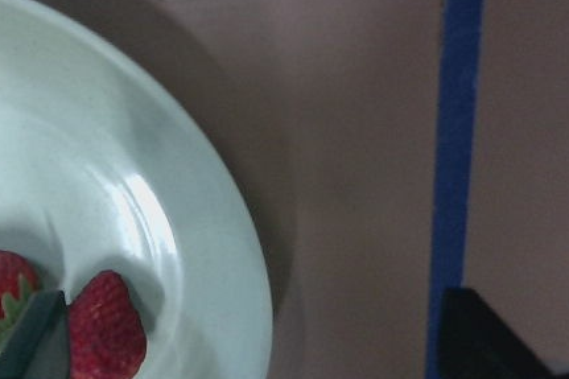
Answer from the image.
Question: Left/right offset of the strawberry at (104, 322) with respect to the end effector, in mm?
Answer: left: 43 mm

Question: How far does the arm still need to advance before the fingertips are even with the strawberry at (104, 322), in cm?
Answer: about 2.3 cm

